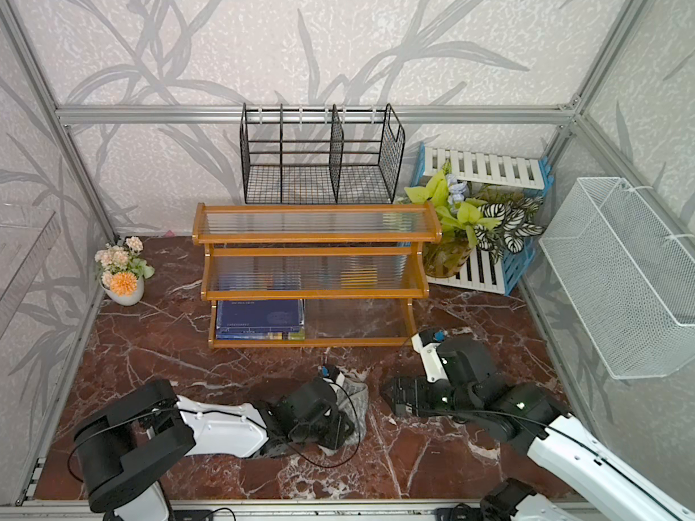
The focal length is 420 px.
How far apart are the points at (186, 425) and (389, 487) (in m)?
0.512
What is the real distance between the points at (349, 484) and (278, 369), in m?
0.281
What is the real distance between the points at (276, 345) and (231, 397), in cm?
15.4
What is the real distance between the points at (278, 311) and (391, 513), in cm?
47.5
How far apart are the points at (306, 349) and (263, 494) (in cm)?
32.5
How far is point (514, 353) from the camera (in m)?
0.989
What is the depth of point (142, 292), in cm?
107.5
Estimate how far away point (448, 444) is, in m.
0.858
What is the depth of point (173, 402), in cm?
50.3
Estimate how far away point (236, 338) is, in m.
0.986
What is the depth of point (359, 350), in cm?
99.7
